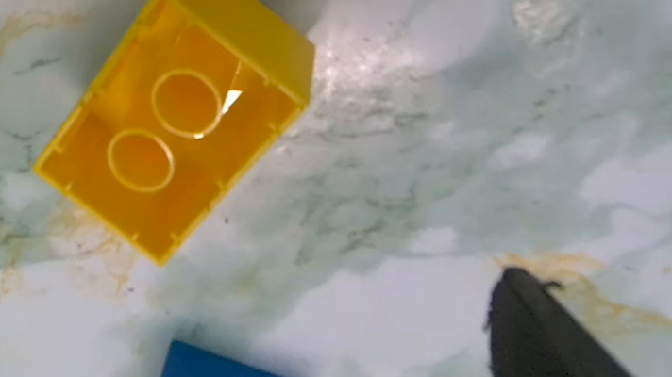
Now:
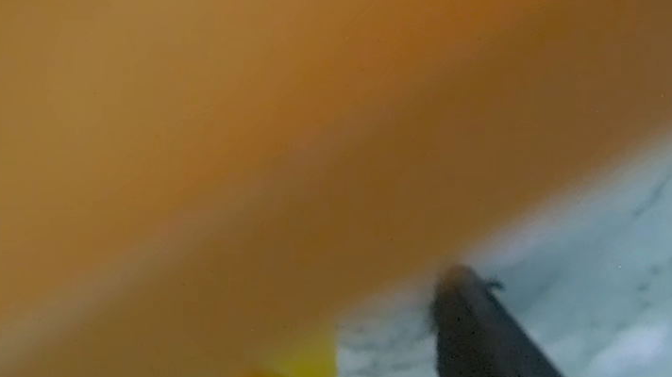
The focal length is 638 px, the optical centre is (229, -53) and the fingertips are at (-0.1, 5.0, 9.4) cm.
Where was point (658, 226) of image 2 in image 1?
[557, 56]
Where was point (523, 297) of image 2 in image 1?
[453, 91]
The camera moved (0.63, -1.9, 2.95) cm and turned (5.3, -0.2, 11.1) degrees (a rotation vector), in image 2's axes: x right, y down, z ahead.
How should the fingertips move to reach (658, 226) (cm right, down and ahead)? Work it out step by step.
Match in image 1: (557, 56)
Lens distortion: small
With the camera's turn undone = (557, 56) rotated by (-5.3, 0.2, -11.1) degrees = (586, 51)
Parallax in y = 51 - 226 = -175 px
Pixels from centre = 51 - (-53) = 104 px
Depth = (focal length · move down - pixels from centre · move ahead) / parallax = (638 · (-1.9) - 104 · 2.95) / (-175) = (-1212.2 - 306.8) / (-175) = -1519 / (-175) = 8.7 cm
Right of the camera ≈ 5.8 cm
Down from the camera ≈ 3.6 cm
Offset = (right, down, depth) - fingertips = (5.8, 3.6, 8.7) - (-0.1, 5.0, 9.4) = (5.9, -1.4, -0.7) cm
Would the fingertips close on that exact spot? no
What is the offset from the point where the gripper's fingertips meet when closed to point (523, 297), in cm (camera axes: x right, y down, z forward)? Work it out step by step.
Match in image 1: (453, 91)
Lens distortion: small
With the camera's turn undone = (453, 91) rotated by (-5.3, 0.2, -11.1) degrees = (490, 107)
Parallax in y = 107 - 297 = -190 px
Pixels from centre = 107 - (-53) = 160 px
Depth = (focal length · move down - pixels from centre · move ahead) / parallax = (638 · (-1.9) - 160 · 2.95) / (-190) = (-1212.2 - 472) / (-190) = -1684.2 / (-190) = 8.9 cm
Right of the camera ≈ 4.0 cm
Down from the camera ≈ 4.6 cm
Offset = (right, down, depth) - fingertips = (4.0, 4.6, 8.9) - (-0.1, 5.0, 9.4) = (4.1, -0.4, -0.5) cm
Would the fingertips close on that exact spot? maybe
